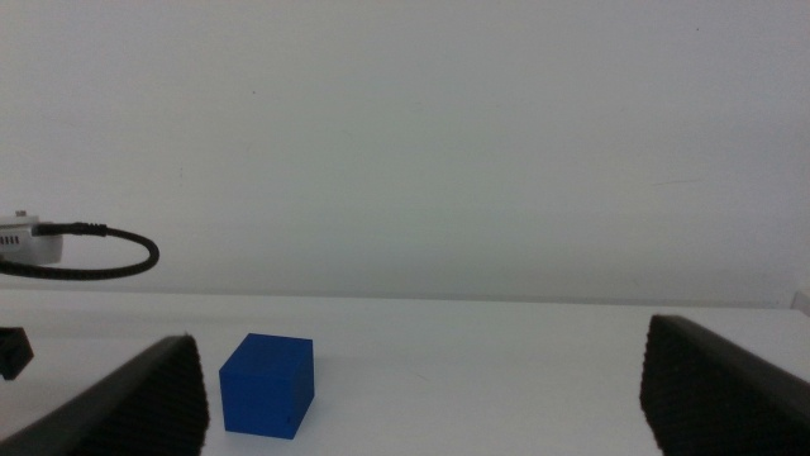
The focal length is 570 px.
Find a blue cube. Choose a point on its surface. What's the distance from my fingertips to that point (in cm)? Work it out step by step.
Where the fingertips would meet: at (431, 385), depth: about 11.9 cm
Blue cube: at (268, 369), depth: about 40.6 cm
Ahead = object depth - fingertip depth = 40.6 - 11.9 = 28.7 cm
Right of the fingertips: about -9.8 cm
Down from the fingertips: about 6.6 cm
Distance = sqrt(ahead^2 + right^2 + down^2) = sqrt(28.7^2 + (-9.8)^2 + 6.6^2) = 31.0 cm
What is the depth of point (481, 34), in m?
0.55
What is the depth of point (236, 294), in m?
0.67
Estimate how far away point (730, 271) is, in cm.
64.1
